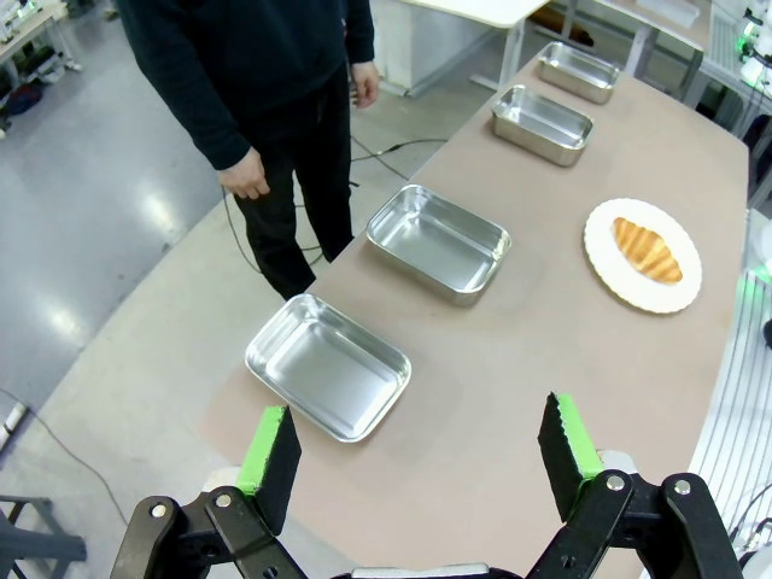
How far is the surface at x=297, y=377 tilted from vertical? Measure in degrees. 90
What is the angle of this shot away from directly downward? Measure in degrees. 30
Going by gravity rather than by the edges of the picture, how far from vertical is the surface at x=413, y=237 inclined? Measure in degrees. 87
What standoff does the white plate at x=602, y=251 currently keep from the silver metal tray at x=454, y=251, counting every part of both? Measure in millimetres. 137
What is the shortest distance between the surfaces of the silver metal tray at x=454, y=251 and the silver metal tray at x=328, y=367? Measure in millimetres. 99
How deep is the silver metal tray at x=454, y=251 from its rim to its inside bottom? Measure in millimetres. 52
